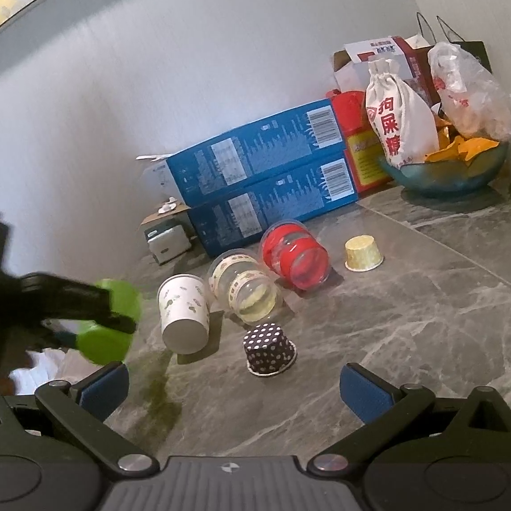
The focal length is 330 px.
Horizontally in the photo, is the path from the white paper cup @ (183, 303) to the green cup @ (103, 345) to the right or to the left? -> left
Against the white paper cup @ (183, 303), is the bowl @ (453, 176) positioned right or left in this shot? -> right
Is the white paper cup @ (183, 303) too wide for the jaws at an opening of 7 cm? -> no
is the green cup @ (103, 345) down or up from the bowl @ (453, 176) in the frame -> down
